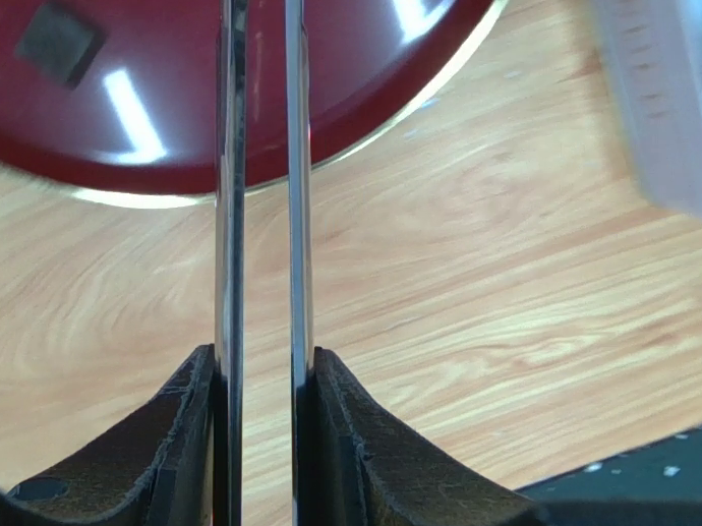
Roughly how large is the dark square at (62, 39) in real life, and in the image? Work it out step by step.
Real size ≈ 2.4 cm
Endpoints: (42, 70), (77, 17)
Size in the image = √((77 - 42)² + (70 - 17)²) = 64 px
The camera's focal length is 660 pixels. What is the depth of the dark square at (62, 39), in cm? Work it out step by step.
Depth = focal length · real size / size in the image = 660 · 2.4 / 64 = 24.8 cm
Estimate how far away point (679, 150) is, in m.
0.256
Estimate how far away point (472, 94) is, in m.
0.282
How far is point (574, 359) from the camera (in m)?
0.329
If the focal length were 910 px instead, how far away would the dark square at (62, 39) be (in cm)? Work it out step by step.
Depth = focal length · real size / size in the image = 910 · 2.4 / 64 = 34.1 cm
